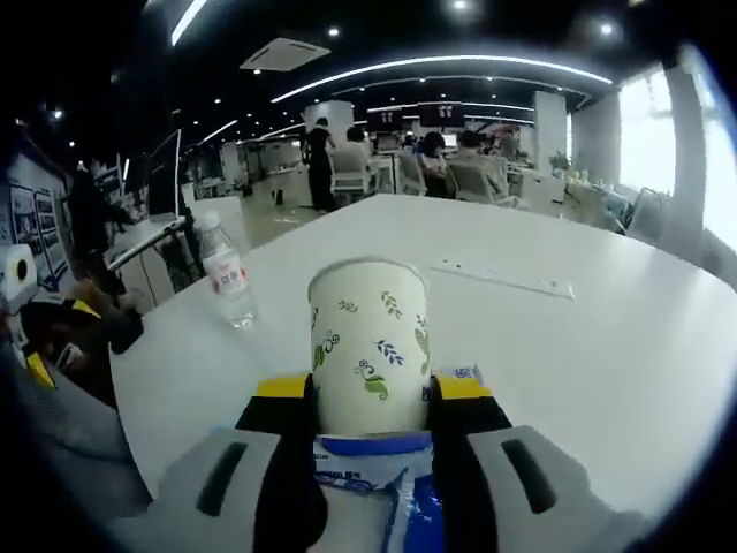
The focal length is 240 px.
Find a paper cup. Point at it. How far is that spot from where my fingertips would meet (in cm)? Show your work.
Where the fingertips would meet: pixel (392, 370), depth: about 12.8 cm
Paper cup: pixel (370, 350), depth: about 9.7 cm
Ahead = object depth - fingertip depth = 9.7 - 12.8 = -3.1 cm
Right of the fingertips: about -1.2 cm
Down from the fingertips: about -2.3 cm
Total distance = sqrt(ahead^2 + right^2 + down^2) = sqrt((-3.1)^2 + (-1.2)^2 + (-2.3)^2) = 4.0 cm
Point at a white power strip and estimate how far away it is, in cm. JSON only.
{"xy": [556, 288], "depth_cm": 35.7}
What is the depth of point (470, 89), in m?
3.862
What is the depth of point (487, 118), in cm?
405.3
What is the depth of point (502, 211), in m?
0.807
